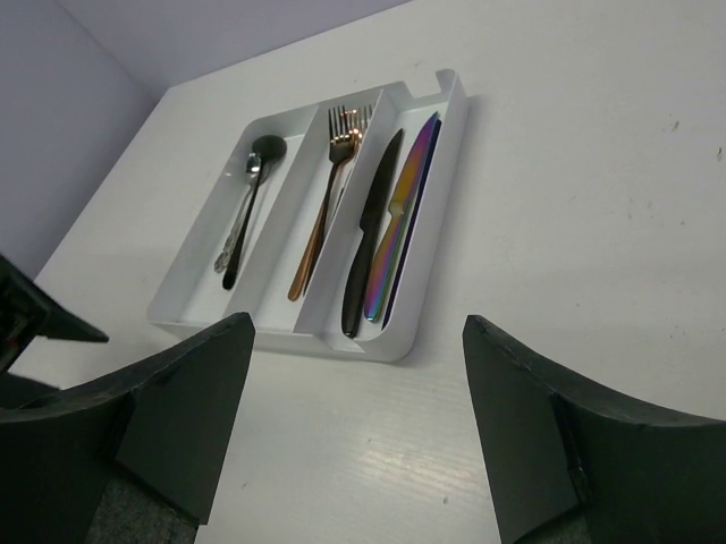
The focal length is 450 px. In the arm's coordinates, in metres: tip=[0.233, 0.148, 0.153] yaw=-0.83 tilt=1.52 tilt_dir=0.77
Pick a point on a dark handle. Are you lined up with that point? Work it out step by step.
Dark handle: at (359, 272)
Going straight down, the gripper lands at: (486, 436)
Gap right in the picture ≈ -0.078 m
Gap up in the picture ≈ 0.132 m
Picture right, in the arm's axes = (cos(yaw), sin(yaw)) = (cos(-0.83), sin(-0.83)) = (0.675, -0.738)
Picture up, in the arm's axes = (-sin(yaw), cos(yaw)) = (0.738, 0.675)
Move = gap right * picture right + gap up * picture up = -0.078 * (0.675, -0.738) + 0.132 * (0.738, 0.675) = (0.045, 0.147) m
Goal = tip + move = (0.233, 0.148) + (0.045, 0.147) = (0.278, 0.295) m
Length of the move = sqrt(0.045^2 + 0.147^2) = 0.154 m
Lined up (within 0.02 m)? 0.154 >= 0.02, so no
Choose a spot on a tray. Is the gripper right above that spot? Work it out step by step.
Tray: at (190, 300)
Going straight down, the gripper lands at: (486, 436)
Gap right in the picture ≈ -0.273 m
Gap up in the picture ≈ 0.165 m
Picture right, in the arm's axes = (cos(yaw), sin(yaw)) = (cos(-0.83), sin(-0.83)) = (0.675, -0.738)
Picture up, in the arm's axes = (-sin(yaw), cos(yaw)) = (0.738, 0.675)
Move = gap right * picture right + gap up * picture up = -0.273 * (0.675, -0.738) + 0.165 * (0.738, 0.675) = (-0.063, 0.313) m
Goal = tip + move = (0.233, 0.148) + (-0.063, 0.313) = (0.170, 0.461) m
Length of the move = sqrt((-0.063)^2 + 0.313^2) = 0.319 m
Lined up (within 0.02 m)? 0.319 >= 0.02, so no
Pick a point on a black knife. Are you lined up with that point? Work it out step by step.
Black knife: at (374, 209)
Going straight down, the gripper lands at: (486, 436)
Gap right in the picture ≈ -0.064 m
Gap up in the picture ≈ 0.194 m
Picture right, in the arm's axes = (cos(yaw), sin(yaw)) = (cos(-0.83), sin(-0.83)) = (0.675, -0.738)
Picture up, in the arm's axes = (-sin(yaw), cos(yaw)) = (0.738, 0.675)
Move = gap right * picture right + gap up * picture up = -0.064 * (0.675, -0.738) + 0.194 * (0.738, 0.675) = (0.100, 0.178) m
Goal = tip + move = (0.233, 0.148) + (0.100, 0.178) = (0.333, 0.326) m
Length of the move = sqrt(0.100^2 + 0.178^2) = 0.204 m
Lined up (within 0.02 m)? 0.204 >= 0.02, so no
